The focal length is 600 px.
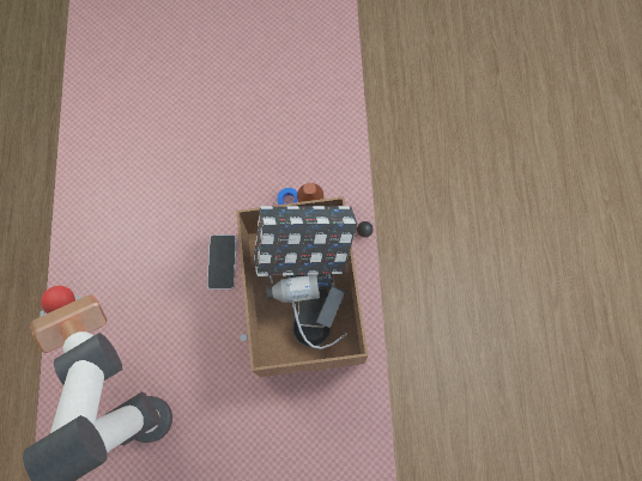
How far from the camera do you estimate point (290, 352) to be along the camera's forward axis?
4.872ft

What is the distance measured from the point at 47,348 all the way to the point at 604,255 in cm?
203.0

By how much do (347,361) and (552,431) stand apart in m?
1.172

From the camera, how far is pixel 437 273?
234.9cm

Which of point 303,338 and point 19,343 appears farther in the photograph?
point 19,343

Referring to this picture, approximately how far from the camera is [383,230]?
2.407m

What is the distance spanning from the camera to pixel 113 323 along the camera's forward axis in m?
1.519

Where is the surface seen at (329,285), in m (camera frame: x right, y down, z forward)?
(0.022, 0.110, 1.458)

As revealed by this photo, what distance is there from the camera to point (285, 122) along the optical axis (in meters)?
1.681

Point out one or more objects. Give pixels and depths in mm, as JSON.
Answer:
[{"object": "box", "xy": [303, 239], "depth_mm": 1317}, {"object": "phone", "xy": [222, 262], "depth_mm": 1553}, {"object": "bottle", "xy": [295, 288], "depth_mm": 1383}, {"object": "block", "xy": [331, 306], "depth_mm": 1409}]

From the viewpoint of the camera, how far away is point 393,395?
221.2cm

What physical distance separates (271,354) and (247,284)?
205 millimetres

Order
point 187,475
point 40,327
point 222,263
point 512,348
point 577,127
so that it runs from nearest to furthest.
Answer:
point 40,327 < point 187,475 < point 222,263 < point 512,348 < point 577,127

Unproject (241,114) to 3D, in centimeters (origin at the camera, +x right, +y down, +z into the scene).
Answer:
(-22.5, -35.6, 169.2)

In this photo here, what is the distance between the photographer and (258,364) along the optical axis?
1.408m

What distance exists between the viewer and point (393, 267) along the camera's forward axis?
7.742 feet

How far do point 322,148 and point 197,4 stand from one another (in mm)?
613

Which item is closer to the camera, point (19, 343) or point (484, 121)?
point (19, 343)
